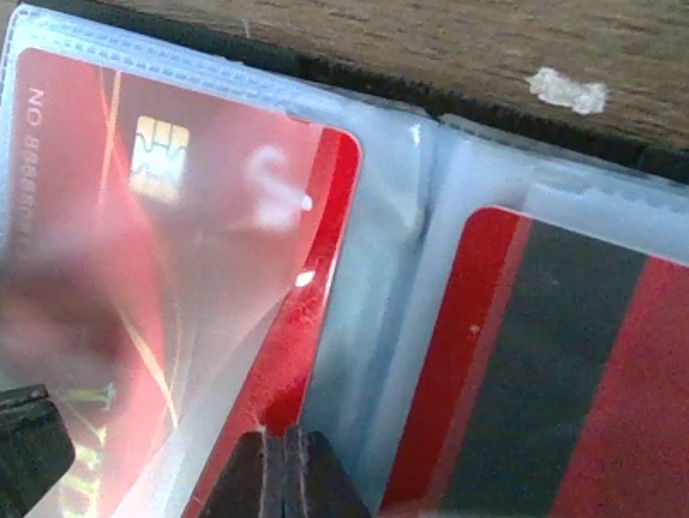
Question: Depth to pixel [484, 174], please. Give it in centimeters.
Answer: 7.3

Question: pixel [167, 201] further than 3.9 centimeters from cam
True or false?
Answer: True

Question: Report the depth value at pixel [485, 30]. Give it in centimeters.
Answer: 8.0

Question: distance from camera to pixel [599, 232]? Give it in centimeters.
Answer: 6.8

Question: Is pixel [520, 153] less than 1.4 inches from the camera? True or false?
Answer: False

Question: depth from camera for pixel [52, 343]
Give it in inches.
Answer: 4.1

